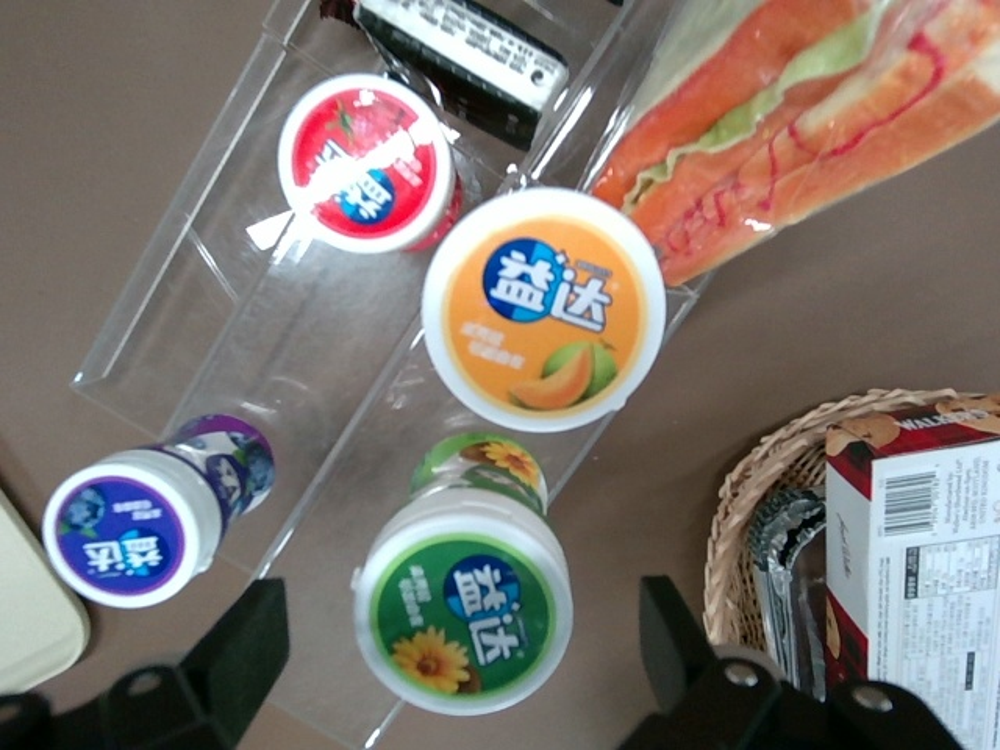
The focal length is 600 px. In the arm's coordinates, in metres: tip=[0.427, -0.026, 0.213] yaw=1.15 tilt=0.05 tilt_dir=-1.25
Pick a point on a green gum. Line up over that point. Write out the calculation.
Green gum: at (466, 616)
Going straight down, the gripper lands at: (469, 582)
Error right in the image ~ 0.001 m
Error up in the image ~ -0.004 m
Image right, in the arm's axes = (cos(yaw), sin(yaw)) = (cos(1.15), sin(1.15)) = (0.408, 0.913)
Image up, in the arm's axes = (-sin(yaw), cos(yaw)) = (-0.913, 0.408)
Move = error right * image right + error up * image up = 0.001 * (0.408, 0.913) + (-0.004) * (-0.913, 0.408) = (0.004, -0.001) m
New position = tip + move = (0.427, -0.026) + (0.004, -0.001) = (0.431, -0.027) m
Length of the move = sqrt(0.004**2 + (-0.001)**2) = 0.004 m
Lined up before moving (within 0.02 m)? 0.004 < 0.02, so yes
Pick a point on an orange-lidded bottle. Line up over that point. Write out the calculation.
Orange-lidded bottle: at (542, 299)
Going straight down, the gripper lands at: (469, 582)
Error right in the image ~ 0.020 m
Error up in the image ~ 0.073 m
Image right, in the arm's axes = (cos(yaw), sin(yaw)) = (cos(1.15), sin(1.15)) = (0.408, 0.913)
Image up, in the arm's axes = (-sin(yaw), cos(yaw)) = (-0.913, 0.408)
Move = error right * image right + error up * image up = 0.020 * (0.408, 0.913) + 0.073 * (-0.913, 0.408) = (-0.058, 0.048) m
New position = tip + move = (0.427, -0.026) + (-0.058, 0.048) = (0.369, 0.022) m
Length of the move = sqrt((-0.058)**2 + 0.048**2) = 0.075 m
Lined up before moving (within 0.02 m)? 0.075 >= 0.02, so no
